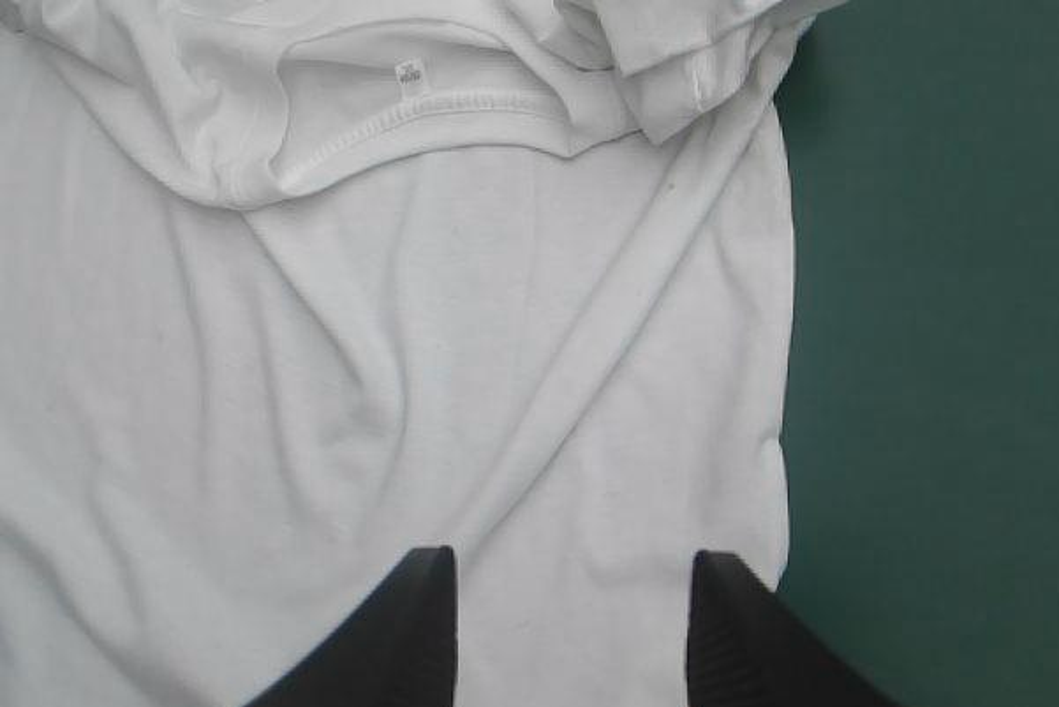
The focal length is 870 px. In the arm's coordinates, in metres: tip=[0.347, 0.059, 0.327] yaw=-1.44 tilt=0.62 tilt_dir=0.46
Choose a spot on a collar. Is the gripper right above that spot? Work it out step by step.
Collar: pixel (423, 115)
Going straight down, the gripper lands at: (690, 590)
Gap right in the picture ≈ -0.123 m
Gap up in the picture ≈ 0.216 m
Picture right, in the arm's axes = (cos(yaw), sin(yaw)) = (cos(-1.44), sin(-1.44)) = (0.130, -0.991)
Picture up, in the arm's axes = (-sin(yaw), cos(yaw)) = (0.991, 0.130)
Move = gap right · picture right + gap up · picture up = -0.123 · (0.130, -0.991) + 0.216 · (0.991, 0.130) = (0.198, 0.150) m
Goal = tip + move = (0.347, 0.059) + (0.198, 0.150) = (0.545, 0.209) m
Length of the move = √(0.198² + 0.150²) = 0.248 m
Lined up (within 0.02 m)? 0.248 ≥ 0.02, so no
